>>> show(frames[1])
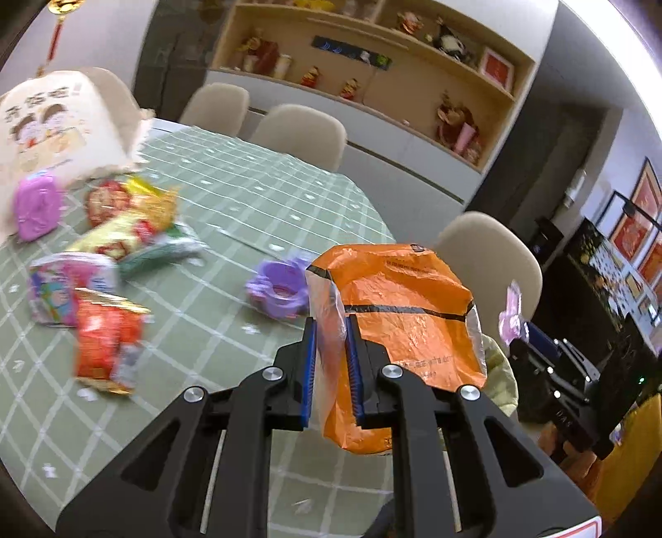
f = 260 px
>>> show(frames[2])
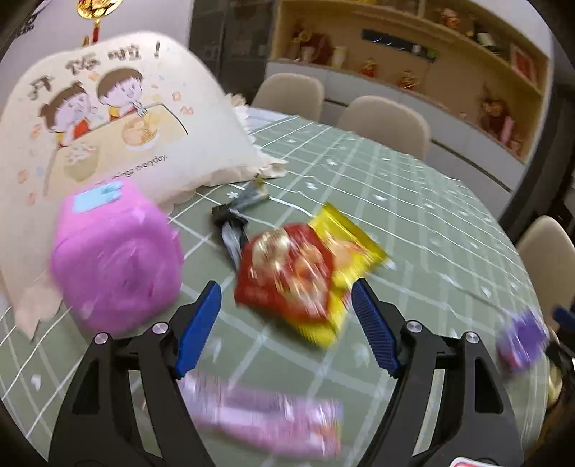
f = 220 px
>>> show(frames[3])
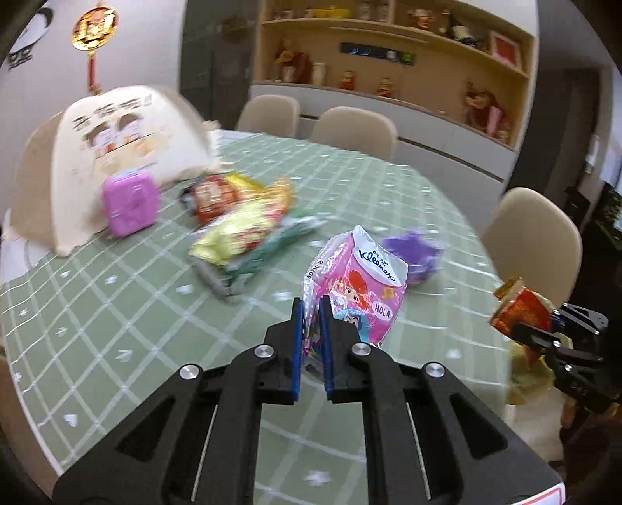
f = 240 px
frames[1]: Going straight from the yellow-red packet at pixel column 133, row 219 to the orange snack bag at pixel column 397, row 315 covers 27 cm.
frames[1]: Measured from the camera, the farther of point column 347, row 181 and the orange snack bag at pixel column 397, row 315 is point column 347, row 181.
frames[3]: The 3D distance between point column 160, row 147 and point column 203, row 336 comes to 38 cm.
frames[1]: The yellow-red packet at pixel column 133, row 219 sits 21 cm from the camera.
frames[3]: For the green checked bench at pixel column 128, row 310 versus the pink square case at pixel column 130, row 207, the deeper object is the pink square case.
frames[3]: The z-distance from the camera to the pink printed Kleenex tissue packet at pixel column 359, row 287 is 15 cm.
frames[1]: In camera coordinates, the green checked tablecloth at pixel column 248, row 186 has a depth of 46 cm.
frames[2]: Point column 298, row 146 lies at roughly 40 cm from the camera.
